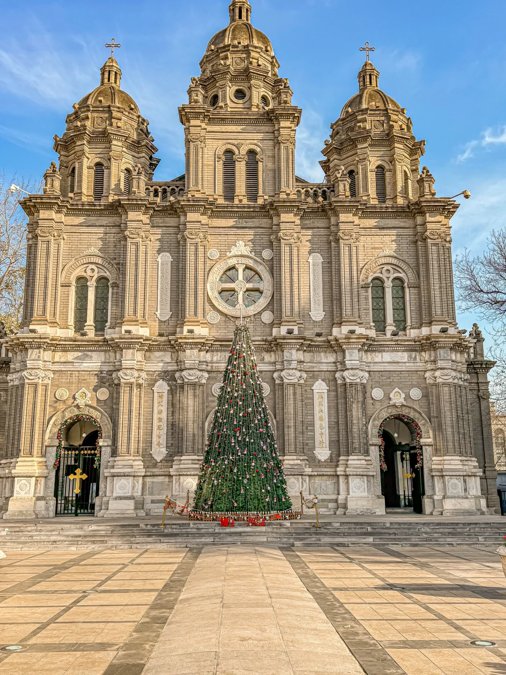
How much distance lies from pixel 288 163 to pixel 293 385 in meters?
10.5

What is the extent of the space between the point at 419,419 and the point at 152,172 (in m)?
18.6

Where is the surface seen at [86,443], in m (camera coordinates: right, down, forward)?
(-8.17, 5.20, 31.98)

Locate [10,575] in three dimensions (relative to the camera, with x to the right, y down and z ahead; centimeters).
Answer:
(-535, 525, 1440)

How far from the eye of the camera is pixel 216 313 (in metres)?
29.3

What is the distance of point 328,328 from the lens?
2916 cm

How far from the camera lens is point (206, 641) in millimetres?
8344

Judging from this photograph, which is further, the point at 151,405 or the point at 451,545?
the point at 151,405

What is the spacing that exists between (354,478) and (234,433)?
22.1 feet

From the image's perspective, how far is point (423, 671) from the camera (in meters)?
7.45

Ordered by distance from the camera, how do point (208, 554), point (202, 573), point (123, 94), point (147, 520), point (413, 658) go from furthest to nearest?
1. point (123, 94)
2. point (147, 520)
3. point (208, 554)
4. point (202, 573)
5. point (413, 658)

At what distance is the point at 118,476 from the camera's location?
26.5m

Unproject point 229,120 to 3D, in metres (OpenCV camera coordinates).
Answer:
(-1.13, -10.41, 31.28)

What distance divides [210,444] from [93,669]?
15442mm

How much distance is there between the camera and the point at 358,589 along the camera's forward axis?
483 inches

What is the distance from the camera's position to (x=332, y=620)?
9.80 metres

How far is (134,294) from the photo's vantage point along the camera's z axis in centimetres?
2867

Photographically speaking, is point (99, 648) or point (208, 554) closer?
point (99, 648)

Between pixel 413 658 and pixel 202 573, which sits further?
pixel 202 573

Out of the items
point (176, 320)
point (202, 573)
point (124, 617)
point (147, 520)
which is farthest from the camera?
point (176, 320)

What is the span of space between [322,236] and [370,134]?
6.46 meters

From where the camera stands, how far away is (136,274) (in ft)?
94.9

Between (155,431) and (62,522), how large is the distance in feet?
18.5
